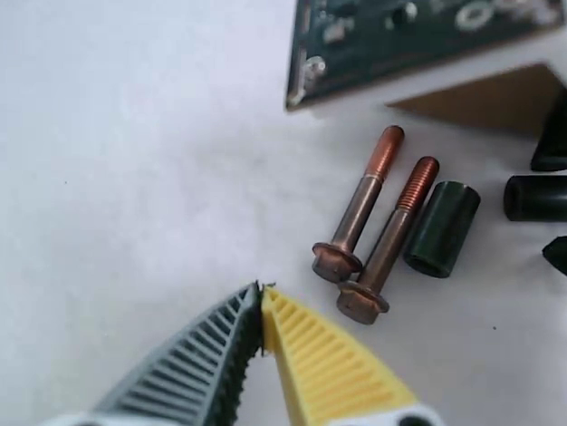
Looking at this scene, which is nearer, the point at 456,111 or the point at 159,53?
the point at 456,111

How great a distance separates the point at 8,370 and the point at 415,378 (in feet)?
0.540

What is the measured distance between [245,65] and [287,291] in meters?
0.116

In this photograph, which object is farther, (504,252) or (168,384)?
(504,252)

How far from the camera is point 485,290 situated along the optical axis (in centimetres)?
15.2

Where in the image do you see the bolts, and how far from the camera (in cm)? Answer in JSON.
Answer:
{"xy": [360, 215], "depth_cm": 16.1}

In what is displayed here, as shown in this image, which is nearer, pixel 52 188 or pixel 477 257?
pixel 477 257

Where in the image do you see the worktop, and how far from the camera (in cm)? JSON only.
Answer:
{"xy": [129, 132], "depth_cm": 20.4}

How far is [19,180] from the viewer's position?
20.4 centimetres

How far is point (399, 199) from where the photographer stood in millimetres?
162

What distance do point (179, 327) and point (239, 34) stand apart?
148 millimetres

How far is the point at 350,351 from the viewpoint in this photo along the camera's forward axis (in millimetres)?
97

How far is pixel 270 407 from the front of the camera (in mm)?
150

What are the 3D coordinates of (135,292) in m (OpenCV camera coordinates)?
(-0.063, 0.034, 0.174)

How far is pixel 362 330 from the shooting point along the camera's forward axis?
0.154m

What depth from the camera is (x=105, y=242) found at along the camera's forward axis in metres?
0.185

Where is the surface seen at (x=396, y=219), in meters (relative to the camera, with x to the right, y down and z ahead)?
(0.043, 0.003, 0.157)

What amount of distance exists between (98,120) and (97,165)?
0.086 ft

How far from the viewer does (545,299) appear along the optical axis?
0.147m
